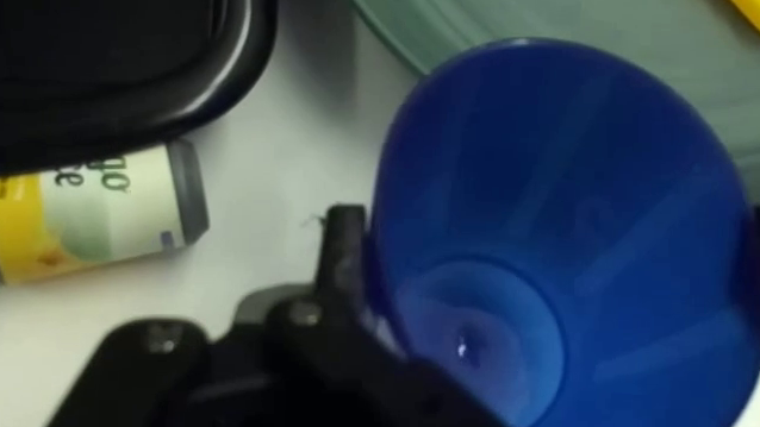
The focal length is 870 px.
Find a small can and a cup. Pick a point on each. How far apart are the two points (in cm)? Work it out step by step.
Small can: pixel (87, 215), depth ≈ 20.3 cm
Cup: pixel (575, 181), depth ≈ 18.4 cm
Gap in the image plane ≈ 10.9 cm
Depth gap = 20.3 - 18.4 = 1.9 cm
Straight-line distance = √(gap in the image plane² + depth gap²) = √(10.9² + 1.9²) = 11.1 cm
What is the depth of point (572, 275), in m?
0.189
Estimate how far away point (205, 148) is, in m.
0.240
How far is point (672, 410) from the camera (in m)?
0.162
